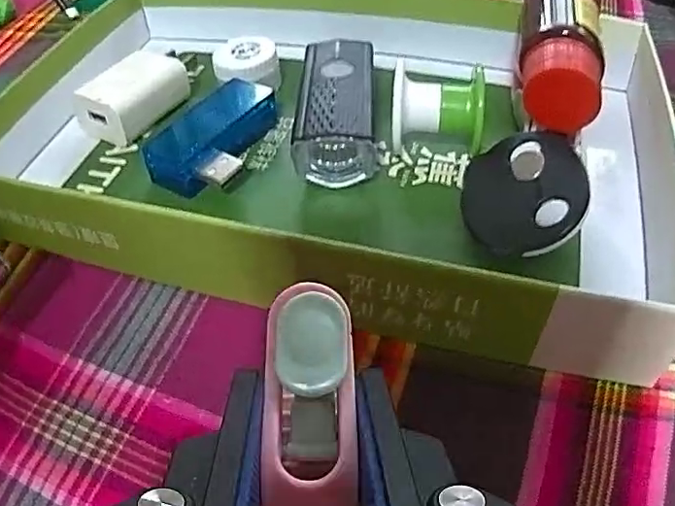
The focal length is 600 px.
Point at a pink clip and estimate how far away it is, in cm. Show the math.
Position in the image: (319, 503)
Edge pixels: (262, 408), (356, 406)
Apparent span = sqrt((356 - 262)^2 + (408 - 406)^2) = 94 px
True span: about 1.7 cm
Depth = focal length * true span / apparent span = 600 * 1.7 / 94 = 10.9 cm
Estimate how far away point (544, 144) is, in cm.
17.5
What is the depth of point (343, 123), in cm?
19.0
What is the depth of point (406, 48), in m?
0.250
